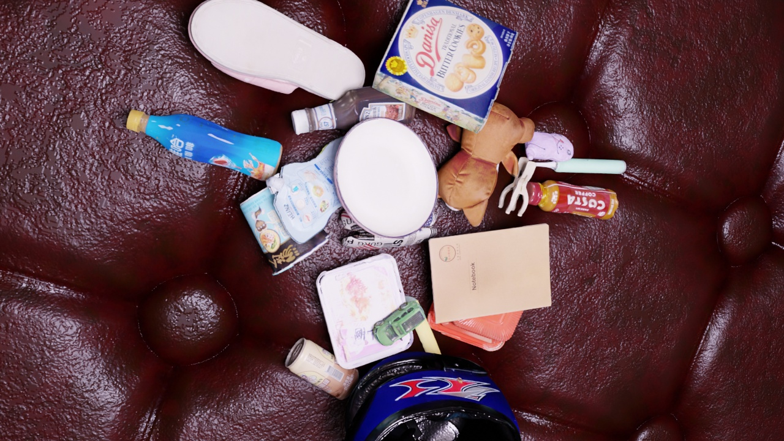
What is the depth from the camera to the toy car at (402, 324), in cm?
91.9
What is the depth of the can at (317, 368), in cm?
94.2
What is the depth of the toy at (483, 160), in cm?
94.4
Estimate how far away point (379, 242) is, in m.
0.902
